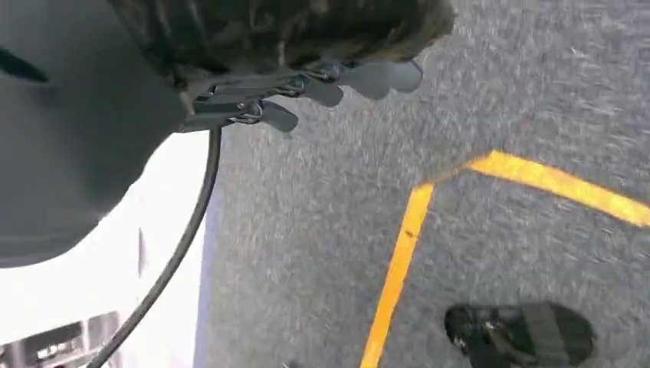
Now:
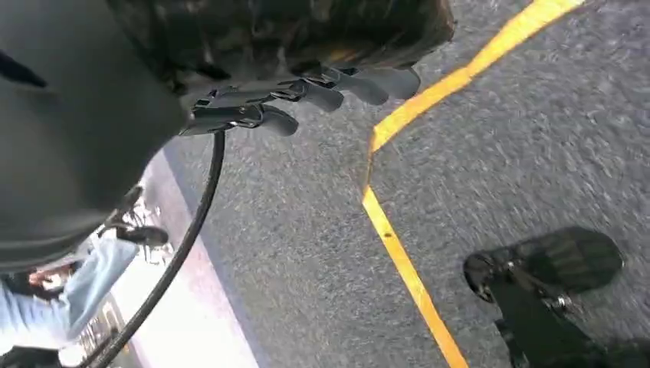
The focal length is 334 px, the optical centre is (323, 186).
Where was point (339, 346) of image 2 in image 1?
out of view
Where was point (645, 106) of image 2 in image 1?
out of view
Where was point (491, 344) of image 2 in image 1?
out of view
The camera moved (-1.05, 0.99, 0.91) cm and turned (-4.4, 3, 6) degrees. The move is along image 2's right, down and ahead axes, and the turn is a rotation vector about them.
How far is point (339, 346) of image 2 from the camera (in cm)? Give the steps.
Match in image 1: out of view, so can't triangulate
Depth by eye: about 109.5 cm
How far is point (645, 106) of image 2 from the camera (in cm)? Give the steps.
Match in image 1: out of view, so can't triangulate
Depth by eye: about 44.6 cm
